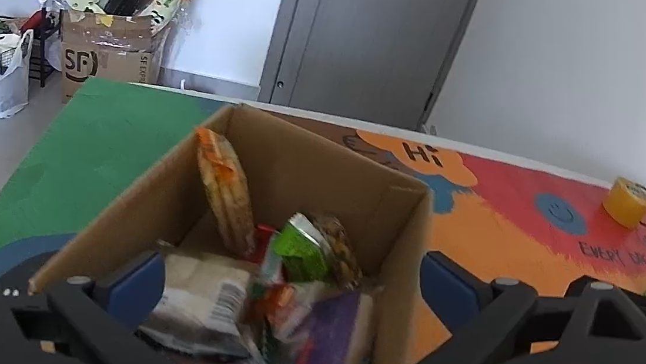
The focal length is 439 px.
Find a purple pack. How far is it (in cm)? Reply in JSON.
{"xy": [334, 331], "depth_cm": 20.8}
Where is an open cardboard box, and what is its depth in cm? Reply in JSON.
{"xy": [393, 224], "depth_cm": 30.8}
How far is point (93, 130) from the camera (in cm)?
40.9
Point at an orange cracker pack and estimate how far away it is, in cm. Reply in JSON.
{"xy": [226, 195], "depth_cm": 26.0}
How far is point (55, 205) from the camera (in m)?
0.313
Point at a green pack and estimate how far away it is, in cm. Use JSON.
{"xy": [299, 247], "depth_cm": 27.2}
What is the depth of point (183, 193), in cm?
26.9
